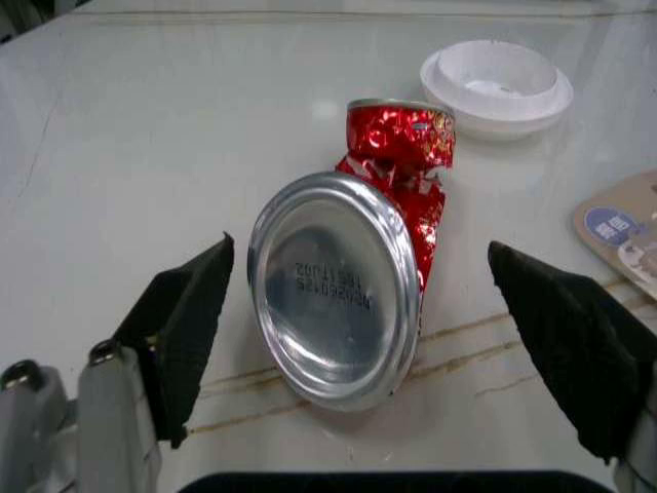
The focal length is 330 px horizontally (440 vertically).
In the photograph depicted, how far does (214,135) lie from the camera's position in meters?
0.216

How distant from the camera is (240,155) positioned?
0.202 metres

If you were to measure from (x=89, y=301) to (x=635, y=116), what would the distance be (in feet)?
1.082

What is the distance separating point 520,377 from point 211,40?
1.071 ft

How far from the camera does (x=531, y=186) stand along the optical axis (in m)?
0.181

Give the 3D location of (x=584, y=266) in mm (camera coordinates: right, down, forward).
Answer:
(116, 7, 149)

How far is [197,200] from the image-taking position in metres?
0.177

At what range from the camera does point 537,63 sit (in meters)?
0.250

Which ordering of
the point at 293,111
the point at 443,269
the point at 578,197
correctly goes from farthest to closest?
the point at 293,111 → the point at 578,197 → the point at 443,269

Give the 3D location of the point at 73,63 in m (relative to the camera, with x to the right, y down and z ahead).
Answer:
(-0.221, -0.120, 0.290)

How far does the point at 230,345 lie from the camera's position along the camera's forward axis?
0.126 metres

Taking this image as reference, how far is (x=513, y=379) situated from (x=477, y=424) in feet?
0.068

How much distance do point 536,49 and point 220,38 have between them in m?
0.293

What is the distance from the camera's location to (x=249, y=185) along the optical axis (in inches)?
7.27

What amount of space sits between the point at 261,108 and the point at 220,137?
0.125 ft

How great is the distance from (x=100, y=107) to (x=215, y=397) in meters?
0.212

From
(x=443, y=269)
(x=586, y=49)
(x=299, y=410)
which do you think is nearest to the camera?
(x=299, y=410)

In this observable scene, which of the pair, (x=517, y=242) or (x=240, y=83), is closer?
(x=517, y=242)

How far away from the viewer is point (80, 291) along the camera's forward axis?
0.141 metres

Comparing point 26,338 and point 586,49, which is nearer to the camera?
point 26,338

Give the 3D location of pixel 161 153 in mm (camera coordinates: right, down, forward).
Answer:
(-101, -43, 204)

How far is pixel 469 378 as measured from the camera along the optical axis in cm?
11.7

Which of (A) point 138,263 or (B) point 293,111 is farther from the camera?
(B) point 293,111
